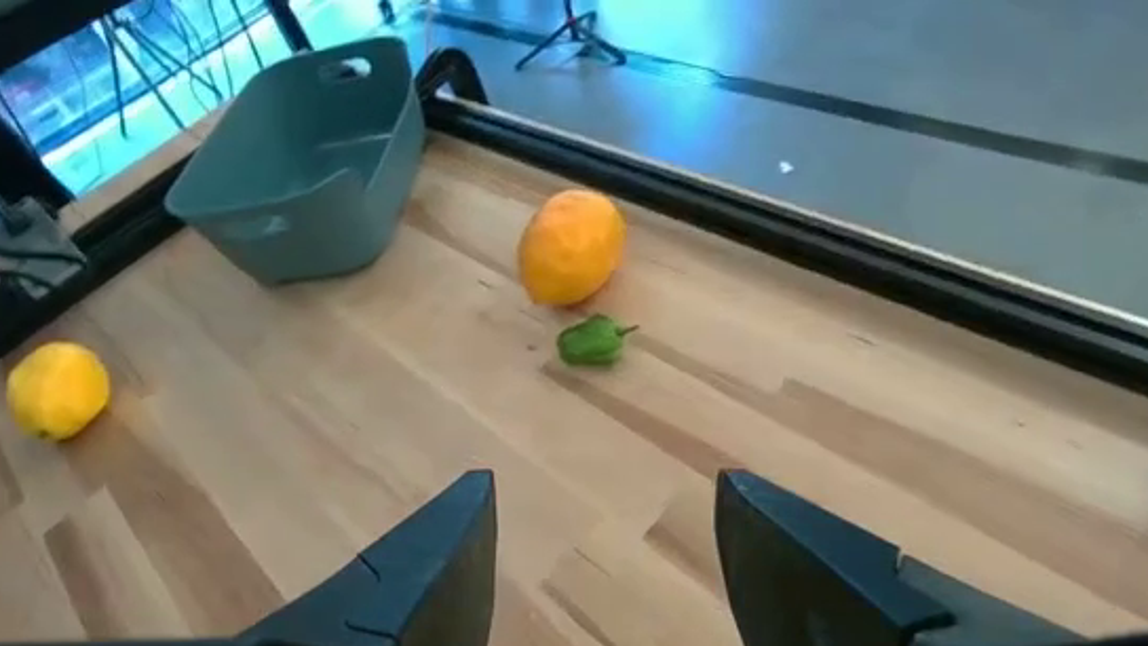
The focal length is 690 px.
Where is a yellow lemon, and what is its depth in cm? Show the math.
Location: (58, 378)
Opposite edges: (24, 357), (88, 421)
Span in the image = √((88 − 24)² + (421 − 357)²) = 91 px
True span ≈ 5.8 cm
Depth = focal length × true span ÷ span in the image = 690 × 5.8 ÷ 91 = 44.0 cm
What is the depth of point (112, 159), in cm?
268.0
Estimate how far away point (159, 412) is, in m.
0.46
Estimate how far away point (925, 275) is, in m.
0.35
